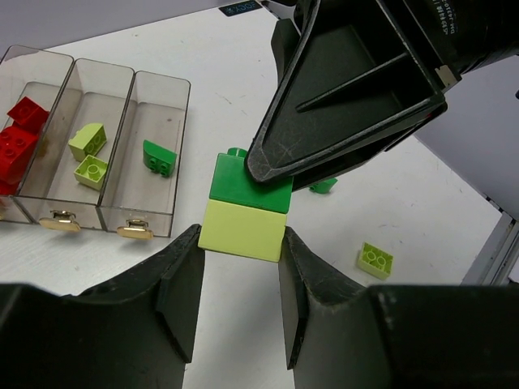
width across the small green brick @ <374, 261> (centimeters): 4.7
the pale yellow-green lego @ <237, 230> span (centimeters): 3.1
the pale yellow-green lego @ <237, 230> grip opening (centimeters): 1.9
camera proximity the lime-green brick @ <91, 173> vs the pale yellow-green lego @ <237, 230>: pale yellow-green lego
